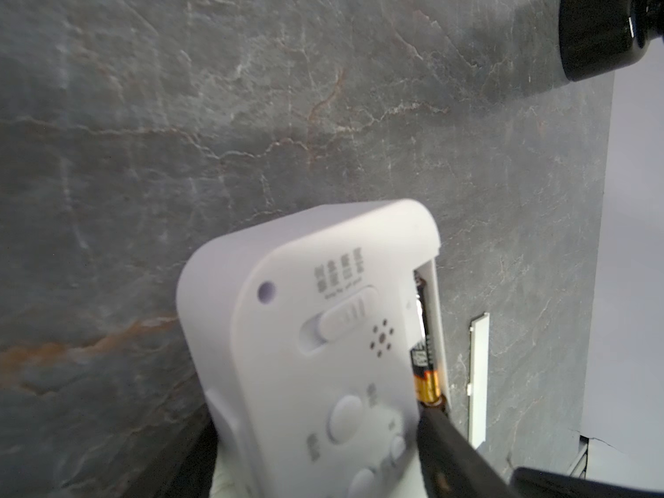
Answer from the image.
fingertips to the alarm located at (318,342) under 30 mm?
no

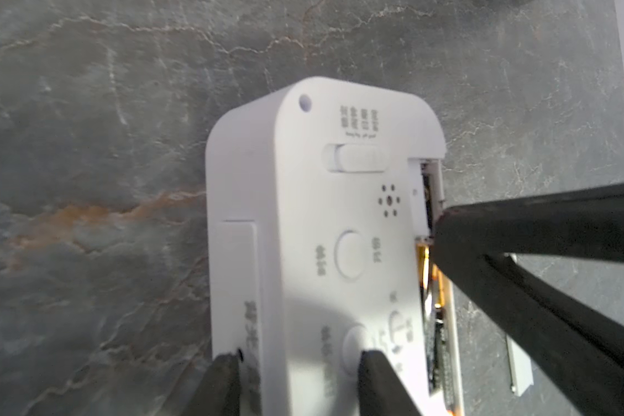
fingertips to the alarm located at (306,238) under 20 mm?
no

